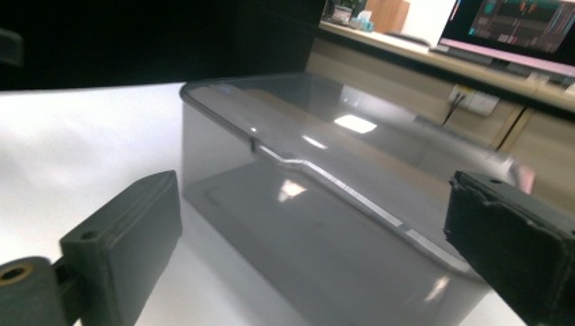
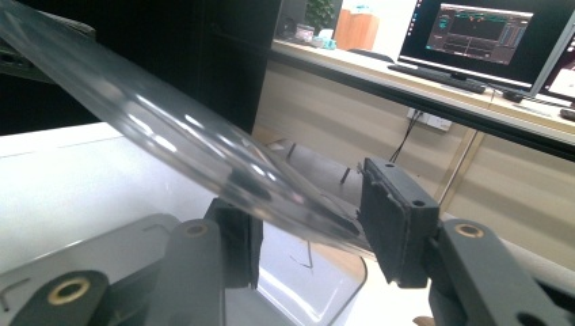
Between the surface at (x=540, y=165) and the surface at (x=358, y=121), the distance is 0.71 metres.
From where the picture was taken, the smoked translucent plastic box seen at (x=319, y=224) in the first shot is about 0.16 metres away.
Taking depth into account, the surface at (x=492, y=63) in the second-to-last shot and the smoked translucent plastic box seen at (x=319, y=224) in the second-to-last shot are 1.71 metres apart.
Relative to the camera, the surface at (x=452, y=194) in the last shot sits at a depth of 1.27 metres.
